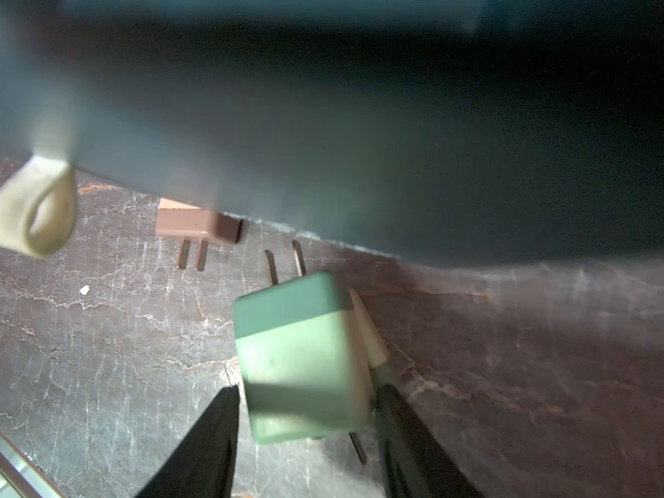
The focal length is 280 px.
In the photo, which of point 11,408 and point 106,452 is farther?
point 11,408

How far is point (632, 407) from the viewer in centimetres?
11.2

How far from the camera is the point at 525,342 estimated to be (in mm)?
122

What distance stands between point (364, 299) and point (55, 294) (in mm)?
232

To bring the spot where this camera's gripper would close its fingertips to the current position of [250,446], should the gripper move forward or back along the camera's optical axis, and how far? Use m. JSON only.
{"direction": "forward", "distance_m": 0.045}

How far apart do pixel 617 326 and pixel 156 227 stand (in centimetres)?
20.8

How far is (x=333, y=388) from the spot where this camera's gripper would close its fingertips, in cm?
1.5

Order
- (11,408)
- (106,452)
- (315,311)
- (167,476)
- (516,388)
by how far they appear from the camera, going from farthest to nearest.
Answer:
1. (11,408)
2. (106,452)
3. (516,388)
4. (315,311)
5. (167,476)

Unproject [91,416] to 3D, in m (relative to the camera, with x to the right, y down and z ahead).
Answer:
(-0.156, 0.101, 0.167)

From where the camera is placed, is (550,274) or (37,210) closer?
(37,210)

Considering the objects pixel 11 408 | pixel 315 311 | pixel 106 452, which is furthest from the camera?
pixel 11 408

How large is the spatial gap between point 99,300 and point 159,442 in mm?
99

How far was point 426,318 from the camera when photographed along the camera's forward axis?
13.2cm

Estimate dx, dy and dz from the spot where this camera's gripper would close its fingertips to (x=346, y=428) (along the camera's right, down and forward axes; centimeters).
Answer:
(1.3, 0.1, -0.9)

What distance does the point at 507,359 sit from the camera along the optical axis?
12.3 centimetres

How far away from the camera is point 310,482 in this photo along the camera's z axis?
13.1cm

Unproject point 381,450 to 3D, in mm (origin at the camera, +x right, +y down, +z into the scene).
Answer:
(16, 63, 97)

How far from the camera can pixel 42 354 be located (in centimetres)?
18.6

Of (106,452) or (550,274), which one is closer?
(550,274)

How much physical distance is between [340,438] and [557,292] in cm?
10.9

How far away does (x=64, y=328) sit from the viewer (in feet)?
0.60

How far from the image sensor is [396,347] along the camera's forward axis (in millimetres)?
132

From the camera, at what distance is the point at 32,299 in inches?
7.78

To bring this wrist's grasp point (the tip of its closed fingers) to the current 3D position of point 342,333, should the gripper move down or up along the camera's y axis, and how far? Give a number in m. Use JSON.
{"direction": "up", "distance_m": 0.024}

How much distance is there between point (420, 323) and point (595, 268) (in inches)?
2.69

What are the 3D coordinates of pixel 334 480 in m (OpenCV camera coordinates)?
(0.000, 0.098, 0.129)

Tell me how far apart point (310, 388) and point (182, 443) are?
37mm
